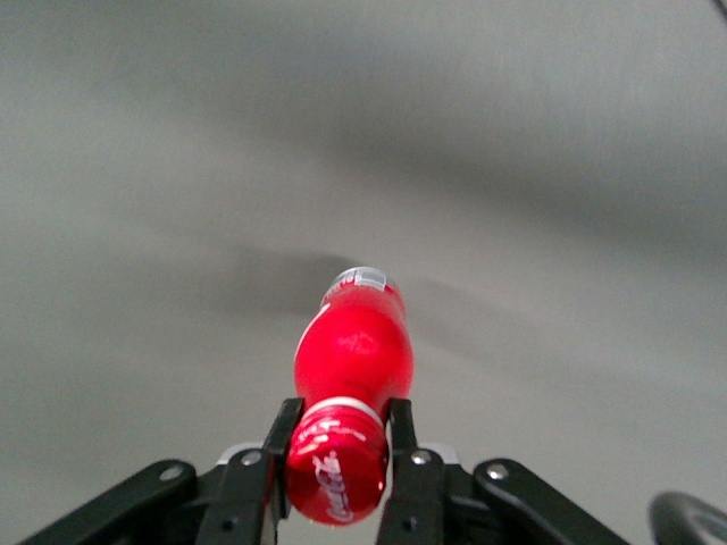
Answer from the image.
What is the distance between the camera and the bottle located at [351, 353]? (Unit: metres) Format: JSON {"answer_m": 0.159}
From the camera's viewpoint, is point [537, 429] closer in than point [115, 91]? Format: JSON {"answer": false}
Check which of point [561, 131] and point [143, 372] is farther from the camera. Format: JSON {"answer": "point [143, 372]"}
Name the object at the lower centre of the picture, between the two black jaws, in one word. Bottle
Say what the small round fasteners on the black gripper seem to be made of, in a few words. Shiny metal
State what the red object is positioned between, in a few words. The black gripper's two fingers
